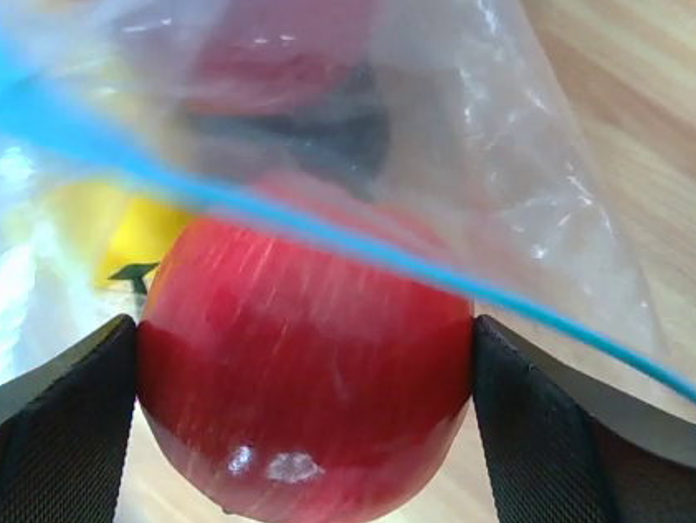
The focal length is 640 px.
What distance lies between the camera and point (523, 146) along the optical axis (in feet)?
0.697

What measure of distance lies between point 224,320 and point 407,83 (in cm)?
12.7

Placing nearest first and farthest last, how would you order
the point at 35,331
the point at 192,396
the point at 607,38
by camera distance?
the point at 192,396, the point at 607,38, the point at 35,331

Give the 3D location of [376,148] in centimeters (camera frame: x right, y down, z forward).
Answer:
(0.9, -3.8, 21.8)

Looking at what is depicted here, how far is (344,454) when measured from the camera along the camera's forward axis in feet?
0.388

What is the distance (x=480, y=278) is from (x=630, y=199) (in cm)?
5.6

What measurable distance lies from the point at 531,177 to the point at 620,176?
1.15 inches

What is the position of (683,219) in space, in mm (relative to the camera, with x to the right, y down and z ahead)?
(108, -14, 211)

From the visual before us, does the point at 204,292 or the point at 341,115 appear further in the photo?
the point at 341,115

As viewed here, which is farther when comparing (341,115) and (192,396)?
(341,115)

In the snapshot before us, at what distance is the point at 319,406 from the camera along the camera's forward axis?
116mm

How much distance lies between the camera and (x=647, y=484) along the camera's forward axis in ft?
0.248

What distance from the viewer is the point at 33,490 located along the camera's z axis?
0.091 meters

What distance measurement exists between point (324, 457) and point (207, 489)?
0.026 m

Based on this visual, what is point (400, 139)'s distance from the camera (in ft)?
0.711

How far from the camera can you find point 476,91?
0.700 feet

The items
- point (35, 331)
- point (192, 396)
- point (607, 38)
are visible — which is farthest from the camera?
point (35, 331)

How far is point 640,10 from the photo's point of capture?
0.674ft

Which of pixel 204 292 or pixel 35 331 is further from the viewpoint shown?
pixel 35 331

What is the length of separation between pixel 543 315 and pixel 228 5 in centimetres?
15.2

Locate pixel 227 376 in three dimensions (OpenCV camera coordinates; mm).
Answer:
(-22, 21, 117)

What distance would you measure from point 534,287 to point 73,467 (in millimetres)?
158

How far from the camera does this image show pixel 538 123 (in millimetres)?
211
